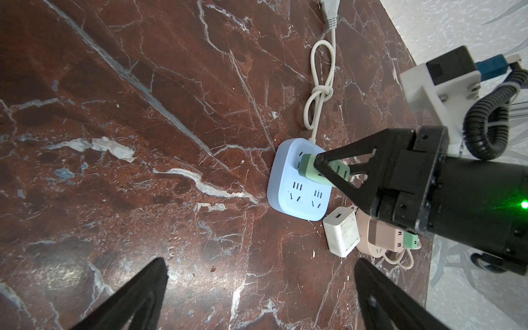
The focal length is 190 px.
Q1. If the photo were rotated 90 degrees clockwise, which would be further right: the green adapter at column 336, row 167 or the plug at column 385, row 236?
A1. The green adapter

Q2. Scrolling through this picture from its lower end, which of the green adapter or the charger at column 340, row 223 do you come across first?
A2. The charger

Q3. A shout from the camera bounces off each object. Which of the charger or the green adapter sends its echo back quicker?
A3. The green adapter

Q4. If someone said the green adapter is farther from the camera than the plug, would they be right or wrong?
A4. Wrong

